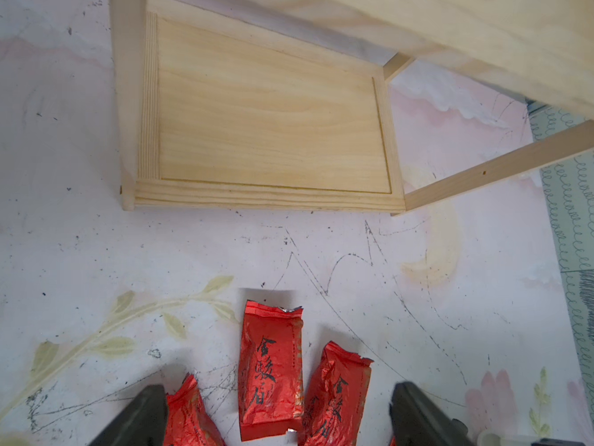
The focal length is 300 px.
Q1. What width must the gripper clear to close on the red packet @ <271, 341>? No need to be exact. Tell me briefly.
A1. I'd put it at 5 centimeters.

